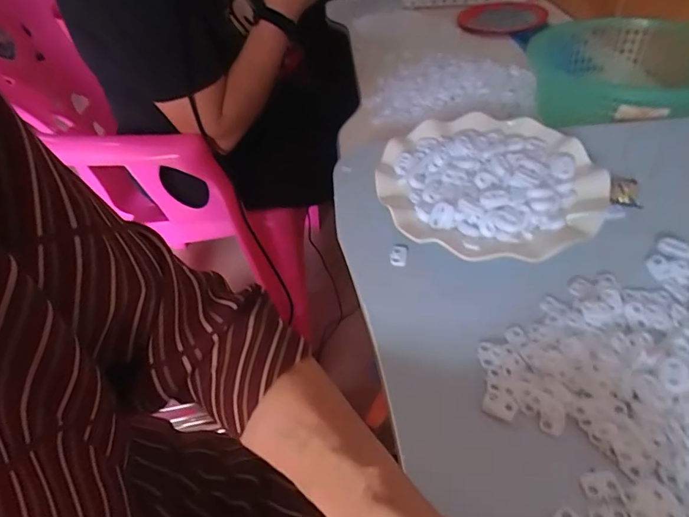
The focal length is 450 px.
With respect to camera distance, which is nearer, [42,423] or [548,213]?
[42,423]

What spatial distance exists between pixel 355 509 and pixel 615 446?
0.14m

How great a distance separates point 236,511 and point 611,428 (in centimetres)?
28.2

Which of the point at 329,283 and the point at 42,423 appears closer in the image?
the point at 42,423

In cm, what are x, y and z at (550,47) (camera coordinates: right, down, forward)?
(26.9, -27.6, 59.1)

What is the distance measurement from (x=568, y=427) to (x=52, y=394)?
0.882 feet

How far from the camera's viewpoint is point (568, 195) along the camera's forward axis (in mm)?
358

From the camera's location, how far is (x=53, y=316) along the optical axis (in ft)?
0.66

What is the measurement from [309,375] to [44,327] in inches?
5.16

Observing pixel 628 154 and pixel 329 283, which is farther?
pixel 329 283

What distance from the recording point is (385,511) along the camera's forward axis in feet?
0.63

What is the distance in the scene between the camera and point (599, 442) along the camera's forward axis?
0.804ft

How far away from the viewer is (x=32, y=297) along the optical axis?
0.627 ft

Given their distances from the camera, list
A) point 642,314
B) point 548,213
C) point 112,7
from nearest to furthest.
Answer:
point 642,314 < point 548,213 < point 112,7

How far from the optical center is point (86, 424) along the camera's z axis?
23.0 centimetres

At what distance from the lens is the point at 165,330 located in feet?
0.83

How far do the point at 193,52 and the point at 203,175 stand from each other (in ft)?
0.66

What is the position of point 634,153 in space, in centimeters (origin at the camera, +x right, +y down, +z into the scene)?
(25.6, -9.3, 40.0)

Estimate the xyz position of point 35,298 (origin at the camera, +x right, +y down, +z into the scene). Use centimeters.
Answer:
(-13.2, 1.7, 19.2)

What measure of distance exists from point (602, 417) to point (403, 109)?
49.0 centimetres

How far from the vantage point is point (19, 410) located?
196mm

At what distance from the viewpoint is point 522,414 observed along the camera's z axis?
25.8cm

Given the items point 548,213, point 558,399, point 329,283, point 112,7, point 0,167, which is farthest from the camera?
point 329,283
